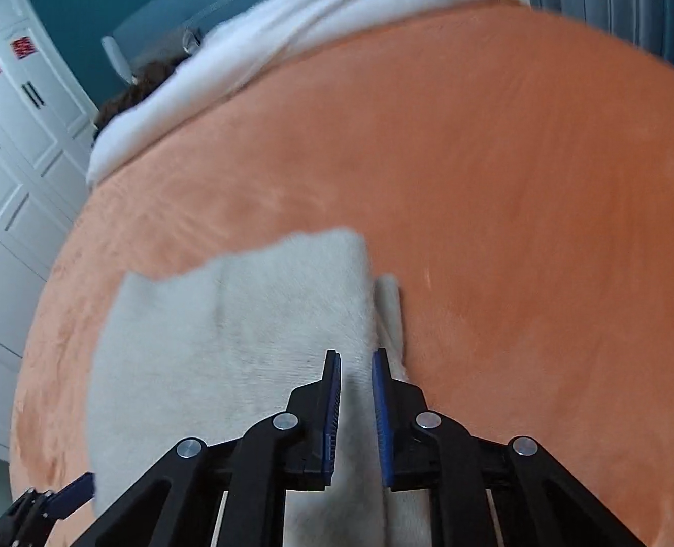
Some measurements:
(1) The spot at pixel (516, 95) — depth? I need it in inches. Leave out the unit.
Solution: 12.1
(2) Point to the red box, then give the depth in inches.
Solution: can't see any red box
(3) Given the spot at pixel (546, 139) and the spot at pixel (168, 139), return the one closer to the camera.
Solution: spot at pixel (546, 139)
(4) Where in the image can you see an orange blanket?
Solution: (532, 222)
